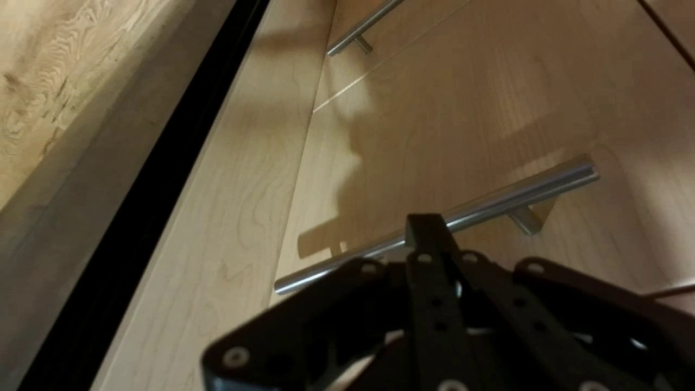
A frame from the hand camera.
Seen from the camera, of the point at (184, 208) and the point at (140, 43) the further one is the point at (140, 43).
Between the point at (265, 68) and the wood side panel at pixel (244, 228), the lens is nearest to the wood side panel at pixel (244, 228).
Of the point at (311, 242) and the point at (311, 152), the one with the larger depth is the point at (311, 152).
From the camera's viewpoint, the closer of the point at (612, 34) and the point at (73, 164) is the point at (612, 34).
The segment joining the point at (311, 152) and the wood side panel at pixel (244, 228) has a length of 0.12 m.
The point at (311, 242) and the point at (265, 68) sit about 0.23 m from each other.
